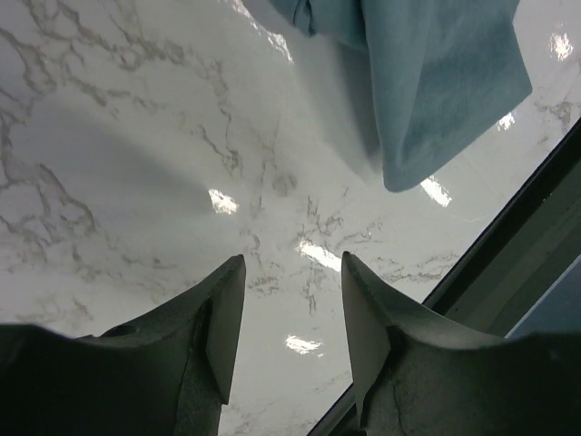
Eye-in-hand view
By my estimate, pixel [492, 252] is 29.0 centimeters from the camera.
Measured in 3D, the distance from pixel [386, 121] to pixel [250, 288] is 11.5 centimeters.
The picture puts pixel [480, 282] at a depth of 30.1 centimeters.
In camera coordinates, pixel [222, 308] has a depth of 10.3 centimeters.
